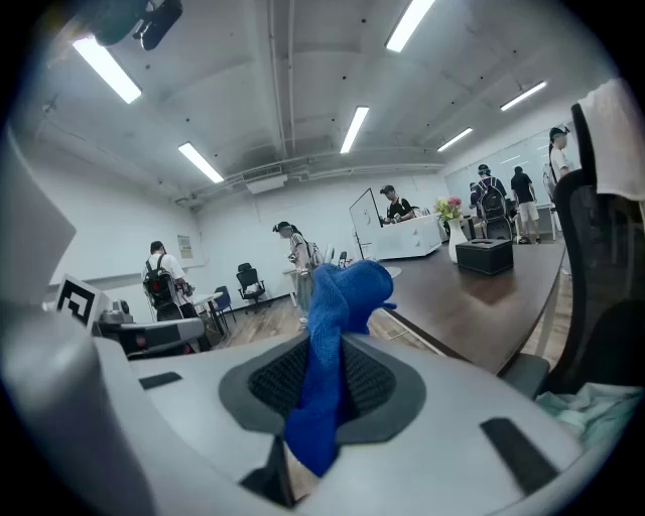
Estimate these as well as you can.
<question>Which is further into the scene, the spot at [245, 337] or the spot at [226, 236]?
a. the spot at [226, 236] b. the spot at [245, 337]</question>
<answer>a.</answer>
<question>how far away is the spot at [408, 186] from the camera in this shot
a. 9.6 ft b. 14.3 ft</question>
<answer>b.</answer>
<question>The spot at [269, 192] — depth?
a. 27.4 ft b. 12.7 ft</question>
<answer>b.</answer>
<question>I'd like the distance from the camera to the spot at [371, 168].
a. 5.9 ft b. 12.7 ft</question>
<answer>b.</answer>
<question>Measure the straight-line distance from the spot at [226, 236] to the spot at [264, 254].
a. 4.0 ft b. 15.0 ft c. 28.9 ft d. 7.8 ft</question>
<answer>a.</answer>
<question>Roughly how far is the spot at [245, 337] from the spot at [371, 168] in the actual scene?
a. 16.2 ft b. 10.8 ft</question>
<answer>a.</answer>
